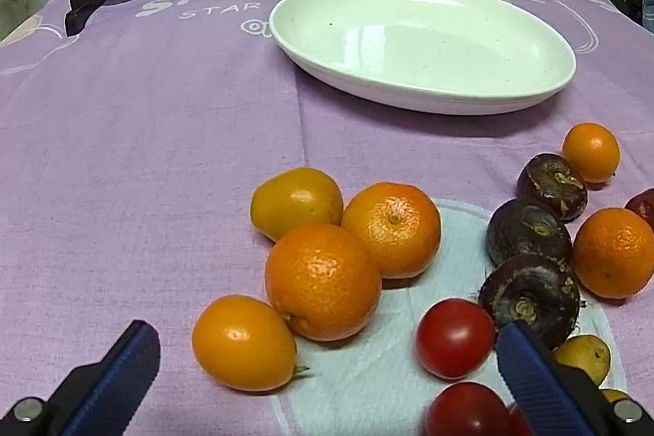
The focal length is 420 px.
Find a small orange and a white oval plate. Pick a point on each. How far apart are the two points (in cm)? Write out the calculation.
Small orange: at (396, 222), depth ≈ 16.8 cm
White oval plate: at (430, 47), depth ≈ 34.0 cm
Offset across the image ≈ 15.8 cm
Depth offset = 34.0 - 16.8 = 17.2 cm
Straight-line distance = √(offset across the image² + depth offset²) = √(15.8² + 17.2²) = 23.4 cm
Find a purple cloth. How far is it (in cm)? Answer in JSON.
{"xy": [72, 194], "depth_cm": 21.6}
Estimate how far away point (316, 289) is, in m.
0.14
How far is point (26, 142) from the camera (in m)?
0.25
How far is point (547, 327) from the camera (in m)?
0.14
